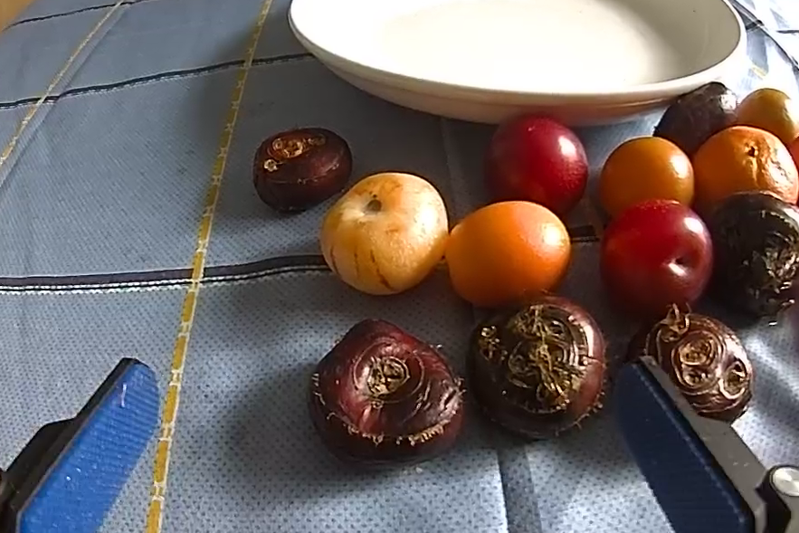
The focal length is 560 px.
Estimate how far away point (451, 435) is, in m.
0.137
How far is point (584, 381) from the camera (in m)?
0.140
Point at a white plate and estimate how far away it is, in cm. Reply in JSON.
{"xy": [490, 28], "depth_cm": 32.1}
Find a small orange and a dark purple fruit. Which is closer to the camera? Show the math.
Small orange: pixel (506, 252), depth ≈ 16.7 cm
Dark purple fruit: pixel (385, 399), depth ≈ 14.3 cm
Comparison: 14.3 < 16.7
Answer: dark purple fruit
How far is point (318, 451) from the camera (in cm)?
15.2
